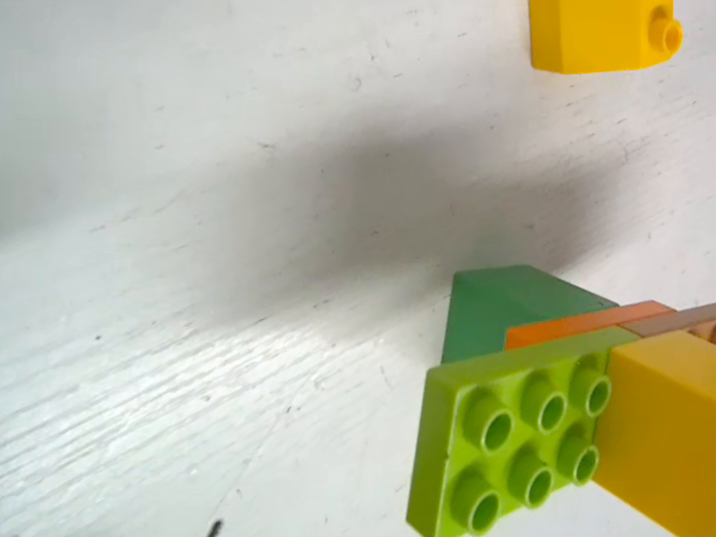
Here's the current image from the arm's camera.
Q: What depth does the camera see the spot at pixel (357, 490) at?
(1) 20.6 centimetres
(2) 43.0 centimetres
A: 1
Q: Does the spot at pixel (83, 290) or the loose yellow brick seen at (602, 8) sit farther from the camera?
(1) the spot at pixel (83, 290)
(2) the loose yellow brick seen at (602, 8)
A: 2
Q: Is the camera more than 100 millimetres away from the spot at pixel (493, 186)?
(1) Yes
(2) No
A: 1
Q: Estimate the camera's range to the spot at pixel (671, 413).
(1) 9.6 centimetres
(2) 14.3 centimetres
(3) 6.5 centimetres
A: 2
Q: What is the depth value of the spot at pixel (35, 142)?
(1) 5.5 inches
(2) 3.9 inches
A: 1
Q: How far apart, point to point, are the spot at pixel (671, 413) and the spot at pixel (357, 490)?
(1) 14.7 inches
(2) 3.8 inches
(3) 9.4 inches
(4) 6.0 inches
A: 2
